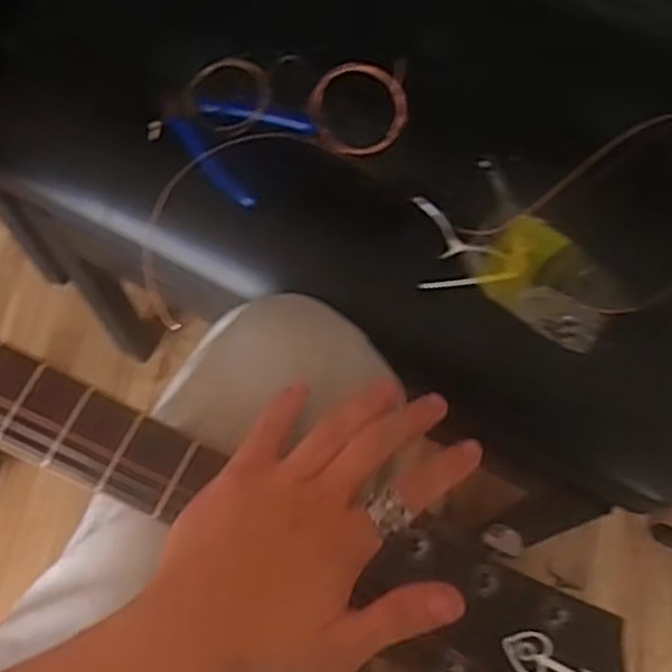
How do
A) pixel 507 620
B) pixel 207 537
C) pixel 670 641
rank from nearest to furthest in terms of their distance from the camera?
1. pixel 207 537
2. pixel 507 620
3. pixel 670 641

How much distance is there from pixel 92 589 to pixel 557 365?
0.34 m

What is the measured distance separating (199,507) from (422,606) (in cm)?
11.1

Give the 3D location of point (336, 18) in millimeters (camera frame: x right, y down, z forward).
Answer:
(0, -239, 604)

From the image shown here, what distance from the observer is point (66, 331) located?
1027mm

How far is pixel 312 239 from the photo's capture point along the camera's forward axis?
575 mm

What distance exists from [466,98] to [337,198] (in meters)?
0.13

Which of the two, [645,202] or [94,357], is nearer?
[645,202]

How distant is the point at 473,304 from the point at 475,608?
245 mm

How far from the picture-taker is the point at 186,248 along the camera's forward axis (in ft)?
1.80

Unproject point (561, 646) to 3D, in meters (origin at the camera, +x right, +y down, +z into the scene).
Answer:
(0.115, 0.158, 0.406)

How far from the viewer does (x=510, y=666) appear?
39.5 centimetres

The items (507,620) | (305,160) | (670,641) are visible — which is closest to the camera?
(507,620)

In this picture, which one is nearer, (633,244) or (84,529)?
(84,529)

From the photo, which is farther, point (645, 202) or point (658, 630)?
point (658, 630)

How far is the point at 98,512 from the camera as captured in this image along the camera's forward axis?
1.416 ft

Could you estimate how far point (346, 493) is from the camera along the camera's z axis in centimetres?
37.3

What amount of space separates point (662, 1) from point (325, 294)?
0.32m

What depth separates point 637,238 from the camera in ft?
1.58

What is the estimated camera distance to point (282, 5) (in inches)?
23.42

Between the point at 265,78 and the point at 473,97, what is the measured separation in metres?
0.16

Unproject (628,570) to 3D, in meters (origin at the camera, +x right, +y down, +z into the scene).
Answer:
(0.350, 0.281, 0.956)

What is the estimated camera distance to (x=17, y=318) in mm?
1044
